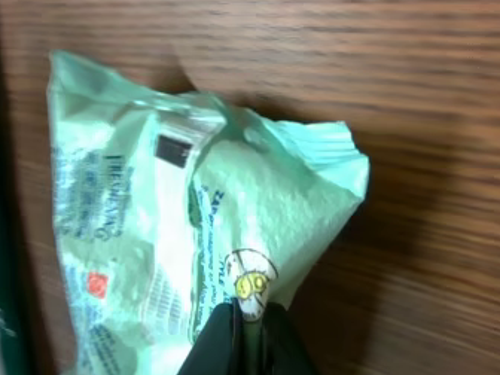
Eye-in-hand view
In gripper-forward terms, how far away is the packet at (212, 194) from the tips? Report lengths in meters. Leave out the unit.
0.009
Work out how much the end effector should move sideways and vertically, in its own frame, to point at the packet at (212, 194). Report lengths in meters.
left by 0.007; up by 0.025
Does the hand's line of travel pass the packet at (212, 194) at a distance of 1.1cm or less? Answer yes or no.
no
